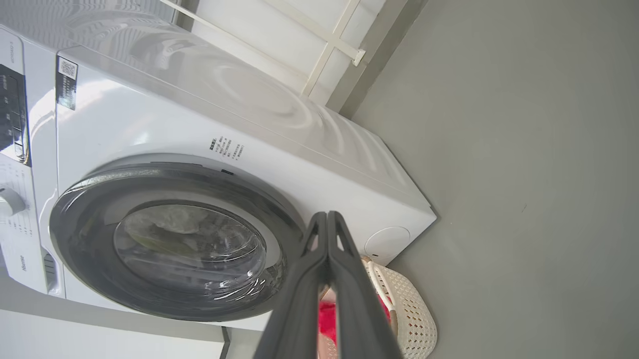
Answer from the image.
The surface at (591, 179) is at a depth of 310 millimetres.
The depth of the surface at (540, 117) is 398 millimetres.
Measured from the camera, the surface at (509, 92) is 466 millimetres away.
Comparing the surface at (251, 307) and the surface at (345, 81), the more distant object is the surface at (345, 81).
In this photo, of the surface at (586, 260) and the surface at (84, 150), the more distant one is the surface at (84, 150).
